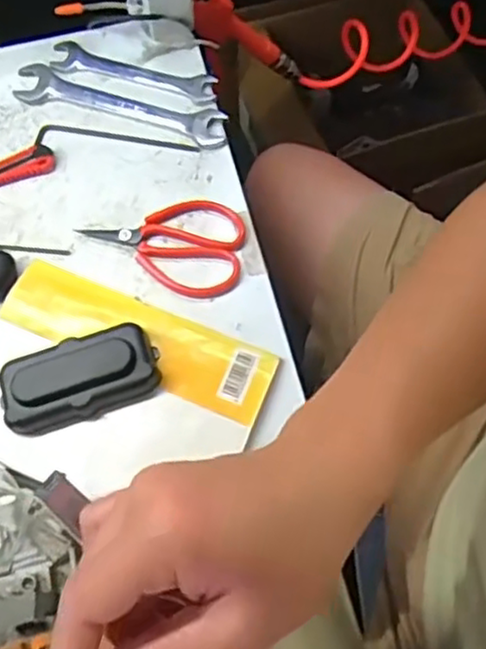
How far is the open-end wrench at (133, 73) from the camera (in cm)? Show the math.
Opposite edges: (55, 51), (214, 90)
Physical size across the view ≈ 14.9 cm
Size in pixels = √((214 - 55)² + (90 - 51)²) = 164 px
Focal length ≈ 690 px
Distance = focal length × physical size / size in pixels = 690 × 14.9 / 164 = 62.7 cm
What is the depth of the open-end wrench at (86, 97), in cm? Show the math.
Opposite edges: (19, 75), (224, 127)
Physical size across the view ≈ 18.6 cm
Size in pixels = √((224 - 19)² + (127 - 75)²) = 211 px
Distance = focal length × physical size / size in pixels = 690 × 18.6 / 211 = 60.8 cm
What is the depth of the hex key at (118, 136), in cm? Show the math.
Opposite edges: (35, 140), (201, 148)
Physical size across the view ≈ 14.3 cm
Size in pixels = √((201 - 35)² + (148 - 140)²) = 166 px
Distance = focal length × physical size / size in pixels = 690 × 14.3 / 166 = 59.4 cm
